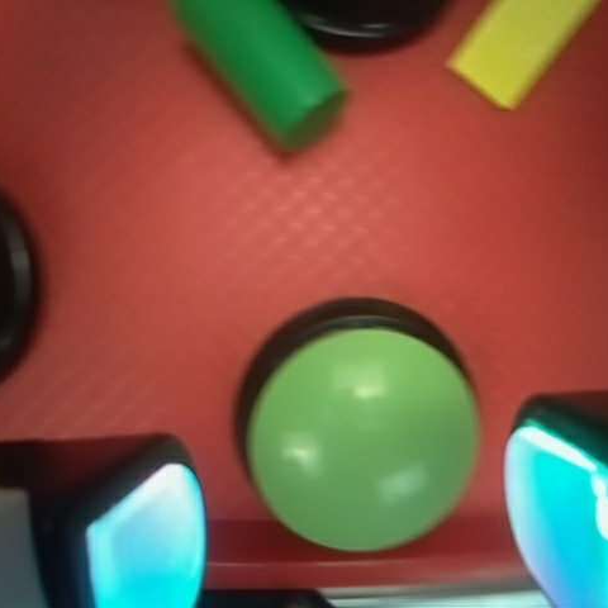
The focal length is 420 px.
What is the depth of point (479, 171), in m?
0.17
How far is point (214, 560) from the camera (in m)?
0.14
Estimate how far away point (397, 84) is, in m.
0.16
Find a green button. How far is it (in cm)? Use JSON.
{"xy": [359, 436], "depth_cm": 12.8}
